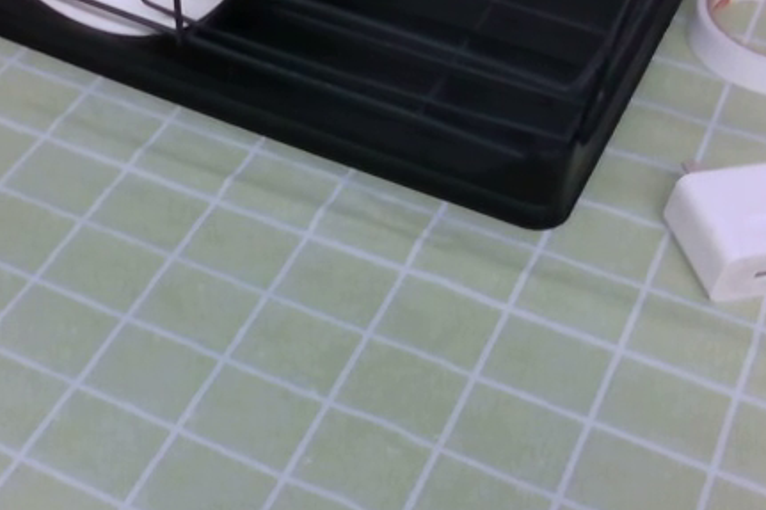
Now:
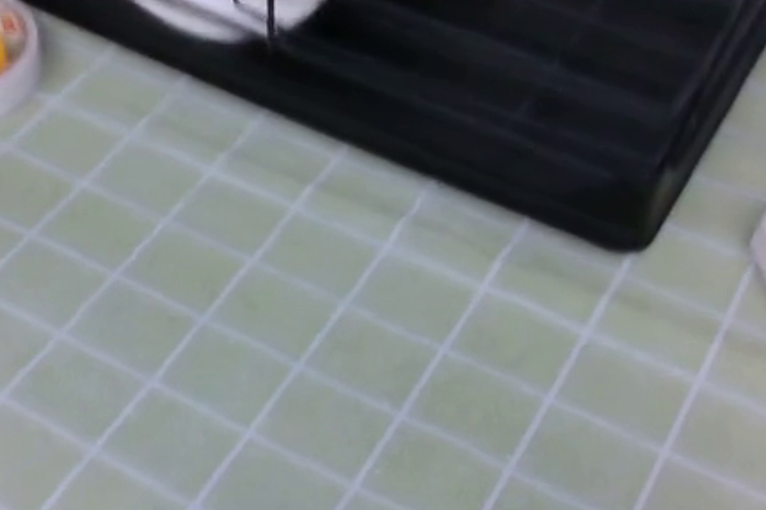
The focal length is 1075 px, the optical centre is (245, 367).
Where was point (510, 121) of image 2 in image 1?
[422, 104]
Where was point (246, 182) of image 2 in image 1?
[163, 178]
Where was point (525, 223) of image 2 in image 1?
[442, 205]
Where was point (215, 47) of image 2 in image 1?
[125, 43]
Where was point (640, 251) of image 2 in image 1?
[556, 227]
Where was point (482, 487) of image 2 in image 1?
[413, 468]
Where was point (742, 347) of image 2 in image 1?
[659, 314]
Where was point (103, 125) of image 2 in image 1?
[16, 128]
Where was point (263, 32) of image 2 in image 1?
[172, 28]
